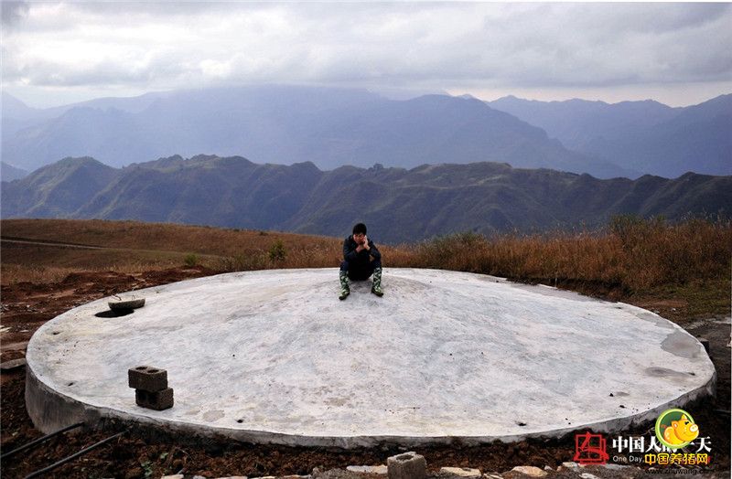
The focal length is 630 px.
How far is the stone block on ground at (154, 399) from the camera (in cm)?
565.2
